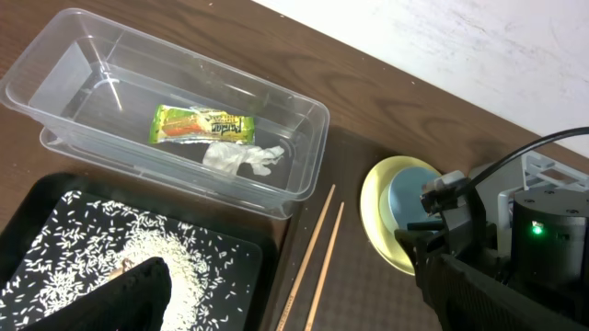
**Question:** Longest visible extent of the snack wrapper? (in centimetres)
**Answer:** The maximum extent of the snack wrapper is roughly 13.2 cm.

